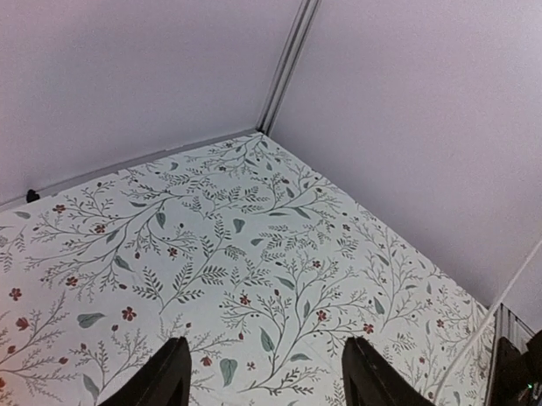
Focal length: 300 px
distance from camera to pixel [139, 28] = 35.4 centimeters
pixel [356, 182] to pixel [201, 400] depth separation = 42.7 centimeters
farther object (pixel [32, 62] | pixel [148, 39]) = Pixel [148, 39]
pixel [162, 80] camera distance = 45.1 centimeters
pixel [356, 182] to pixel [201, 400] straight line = 56.1 centimeters
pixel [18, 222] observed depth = 30.7 centimeters
